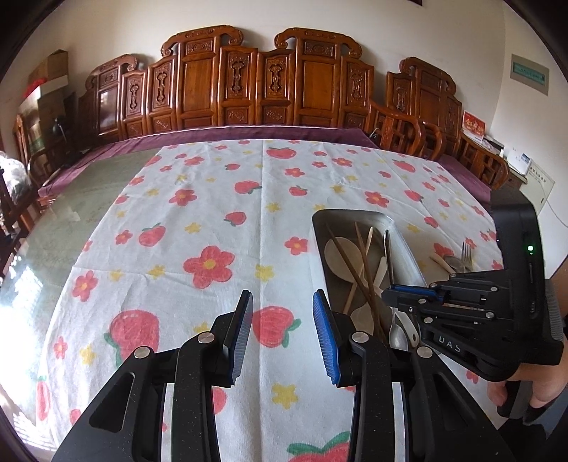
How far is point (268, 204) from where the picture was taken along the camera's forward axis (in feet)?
1.230

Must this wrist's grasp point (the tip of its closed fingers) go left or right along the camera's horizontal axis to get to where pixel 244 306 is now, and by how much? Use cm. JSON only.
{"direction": "left", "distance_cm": 1.9}

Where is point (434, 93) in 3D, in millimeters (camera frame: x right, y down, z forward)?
(1053, -1032, 977)

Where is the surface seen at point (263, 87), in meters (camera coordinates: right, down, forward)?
(-0.114, -0.878, 1.013)

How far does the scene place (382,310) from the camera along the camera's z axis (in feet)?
0.742

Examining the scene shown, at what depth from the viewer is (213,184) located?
415 millimetres

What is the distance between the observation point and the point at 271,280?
26.6 cm

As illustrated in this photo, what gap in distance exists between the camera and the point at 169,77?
0.905 metres

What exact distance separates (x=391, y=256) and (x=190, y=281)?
26.7cm

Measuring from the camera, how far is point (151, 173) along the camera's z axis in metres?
0.454

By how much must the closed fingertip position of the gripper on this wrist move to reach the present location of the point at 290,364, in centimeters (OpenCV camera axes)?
(0.7, 8.7, 6.3)

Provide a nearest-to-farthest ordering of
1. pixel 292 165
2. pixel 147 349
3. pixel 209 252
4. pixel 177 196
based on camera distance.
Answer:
pixel 147 349
pixel 209 252
pixel 177 196
pixel 292 165

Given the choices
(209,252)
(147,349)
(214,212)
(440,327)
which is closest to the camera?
(147,349)

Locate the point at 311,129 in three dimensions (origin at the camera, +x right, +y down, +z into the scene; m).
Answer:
(0.155, -0.618, 1.081)

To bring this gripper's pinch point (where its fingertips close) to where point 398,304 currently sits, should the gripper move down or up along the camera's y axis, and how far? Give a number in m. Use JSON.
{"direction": "down", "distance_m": 0.023}

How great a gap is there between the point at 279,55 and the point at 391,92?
72.4cm

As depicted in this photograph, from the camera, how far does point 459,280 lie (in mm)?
154

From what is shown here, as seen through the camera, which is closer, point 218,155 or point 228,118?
point 218,155

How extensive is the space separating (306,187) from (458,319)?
36.3cm

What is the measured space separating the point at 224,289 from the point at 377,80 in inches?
58.27

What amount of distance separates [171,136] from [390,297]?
1256 millimetres

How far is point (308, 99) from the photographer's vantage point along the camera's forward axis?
41.84 inches

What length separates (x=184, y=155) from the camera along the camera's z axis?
20.91 inches

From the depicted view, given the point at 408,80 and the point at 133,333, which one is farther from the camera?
the point at 408,80

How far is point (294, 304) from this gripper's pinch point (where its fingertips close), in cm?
11.9

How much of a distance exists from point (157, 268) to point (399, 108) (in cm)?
152.2

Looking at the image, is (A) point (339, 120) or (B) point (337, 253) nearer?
(B) point (337, 253)
